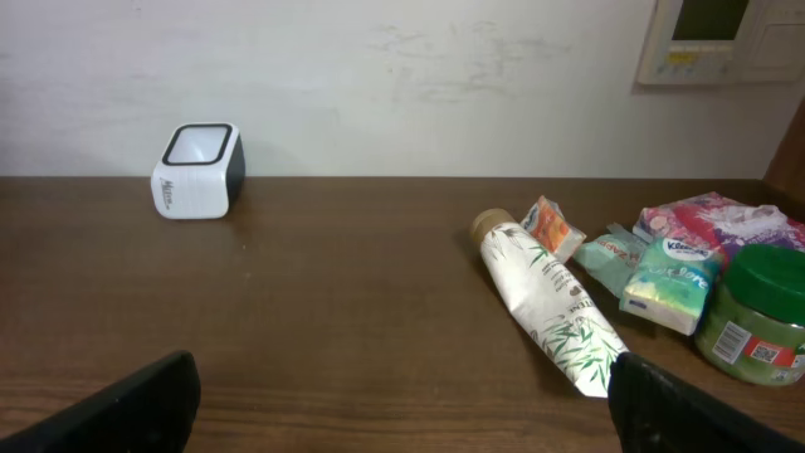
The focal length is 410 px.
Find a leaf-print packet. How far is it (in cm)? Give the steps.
Position in the image: (551, 307)
Endpoints: (521, 324), (573, 277)
Size in pixels = sqrt((573 - 521)^2 + (324 - 277)^2) = 70 px
True size ≈ 5.8 cm
Distance from the camera = focal length * true size / size in pixels = 410 * 5.8 / 70 = 34.0 cm
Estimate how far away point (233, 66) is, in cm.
55.3
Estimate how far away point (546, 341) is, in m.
0.308
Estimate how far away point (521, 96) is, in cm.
57.5
